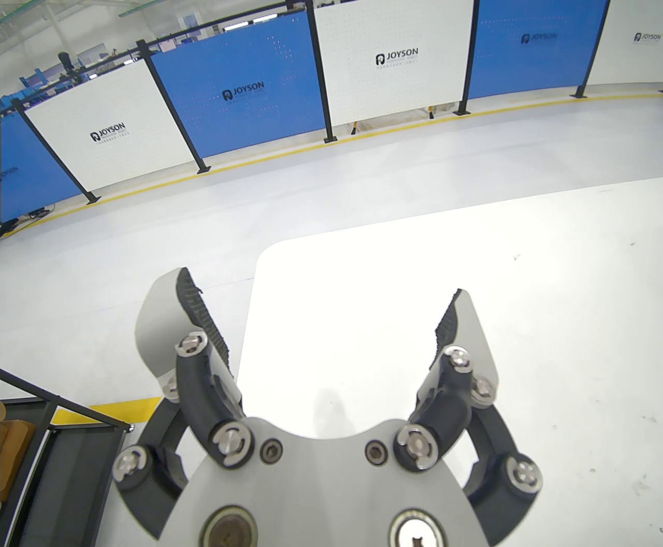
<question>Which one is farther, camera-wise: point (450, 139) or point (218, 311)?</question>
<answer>Of point (450, 139) and point (218, 311), the one with the larger depth is point (450, 139).</answer>
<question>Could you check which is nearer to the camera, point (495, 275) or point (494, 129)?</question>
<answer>From the camera's viewpoint, the closer of point (495, 275) and point (494, 129) is point (495, 275).</answer>
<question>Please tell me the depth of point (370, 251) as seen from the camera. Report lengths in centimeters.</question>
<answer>The camera is separated from point (370, 251) by 39 cm.</answer>
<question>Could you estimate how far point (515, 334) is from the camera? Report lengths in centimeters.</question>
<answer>Point (515, 334) appears at a camera distance of 27 cm.</answer>
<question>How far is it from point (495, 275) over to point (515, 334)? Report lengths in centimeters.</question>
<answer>The Euclidean distance from point (495, 275) to point (515, 334) measures 9 cm.</answer>
